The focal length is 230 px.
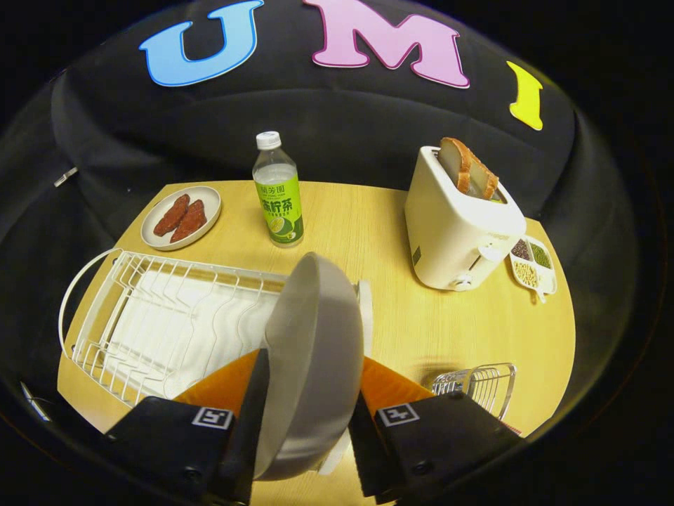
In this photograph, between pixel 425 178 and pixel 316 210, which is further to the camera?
pixel 316 210

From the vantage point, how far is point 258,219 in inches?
16.54

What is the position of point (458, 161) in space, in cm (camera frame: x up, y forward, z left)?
(13.4, 24.4, -15.9)

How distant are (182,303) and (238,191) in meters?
0.328

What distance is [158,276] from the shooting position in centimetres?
31.0

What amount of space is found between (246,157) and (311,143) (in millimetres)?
166

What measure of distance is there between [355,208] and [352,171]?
0.464 feet

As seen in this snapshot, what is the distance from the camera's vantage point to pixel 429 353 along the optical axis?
0.268 meters

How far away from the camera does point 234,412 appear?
6.2 cm

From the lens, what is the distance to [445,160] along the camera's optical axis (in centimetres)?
28.4

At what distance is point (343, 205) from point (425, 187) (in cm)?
18.5

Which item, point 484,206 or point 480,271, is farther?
point 480,271

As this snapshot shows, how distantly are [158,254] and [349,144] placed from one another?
0.484 metres

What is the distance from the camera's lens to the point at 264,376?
0.097 metres

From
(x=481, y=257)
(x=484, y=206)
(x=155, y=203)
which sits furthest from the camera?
(x=155, y=203)

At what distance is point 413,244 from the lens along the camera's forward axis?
0.363 metres

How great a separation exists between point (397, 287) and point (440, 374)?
16.2 centimetres

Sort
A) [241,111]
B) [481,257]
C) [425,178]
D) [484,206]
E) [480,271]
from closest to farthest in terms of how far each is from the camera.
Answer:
1. [484,206]
2. [481,257]
3. [480,271]
4. [425,178]
5. [241,111]

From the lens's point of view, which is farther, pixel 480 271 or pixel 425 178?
pixel 425 178

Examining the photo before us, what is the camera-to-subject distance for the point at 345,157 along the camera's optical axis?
49.4cm

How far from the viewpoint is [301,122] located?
1.362 ft

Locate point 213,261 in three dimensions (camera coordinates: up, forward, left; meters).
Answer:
(-0.016, 0.349, 0.209)

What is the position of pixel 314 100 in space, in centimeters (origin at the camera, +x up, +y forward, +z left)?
(35.7, 37.0, 3.0)
